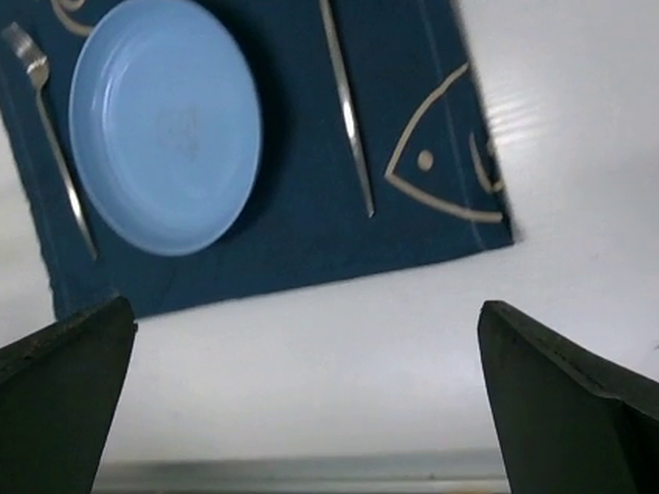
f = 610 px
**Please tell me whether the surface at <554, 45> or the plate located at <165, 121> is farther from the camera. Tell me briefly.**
The plate located at <165, 121> is further.

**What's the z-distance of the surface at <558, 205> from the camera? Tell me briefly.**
Approximately 0.365 m.

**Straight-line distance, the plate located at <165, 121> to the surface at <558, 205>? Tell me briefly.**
Around 0.312 m, point to point.

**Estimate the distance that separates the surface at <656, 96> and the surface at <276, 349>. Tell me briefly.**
I'd say 0.322 m.

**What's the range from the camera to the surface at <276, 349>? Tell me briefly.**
Roughly 0.495 m.

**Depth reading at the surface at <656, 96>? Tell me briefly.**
It's about 0.327 m away.

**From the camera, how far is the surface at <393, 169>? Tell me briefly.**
0.409 m.

